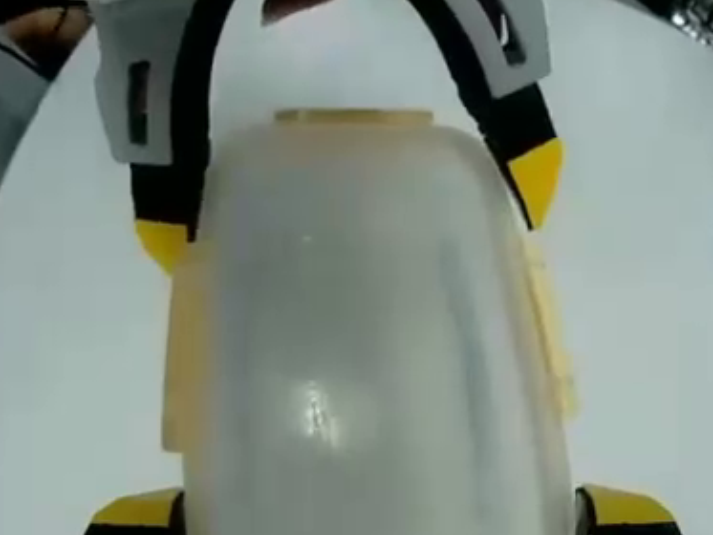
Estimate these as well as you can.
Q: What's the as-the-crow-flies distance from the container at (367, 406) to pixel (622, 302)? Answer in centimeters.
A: It comes to 17.0 centimeters.
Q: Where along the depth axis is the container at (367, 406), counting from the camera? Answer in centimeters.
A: 13.8 centimeters or so.
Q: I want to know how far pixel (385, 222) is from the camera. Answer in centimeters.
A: Roughly 16.3 centimeters from the viewpoint.
